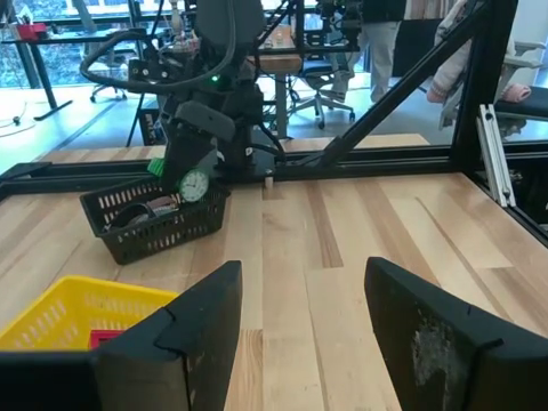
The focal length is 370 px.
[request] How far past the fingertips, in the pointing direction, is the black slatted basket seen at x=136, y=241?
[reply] 28.3 centimetres
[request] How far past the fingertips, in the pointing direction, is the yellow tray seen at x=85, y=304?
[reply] 16.7 centimetres
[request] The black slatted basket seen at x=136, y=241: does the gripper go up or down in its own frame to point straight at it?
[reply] down
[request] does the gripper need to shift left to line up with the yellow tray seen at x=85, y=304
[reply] yes
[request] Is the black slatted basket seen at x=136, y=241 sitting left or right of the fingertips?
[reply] left
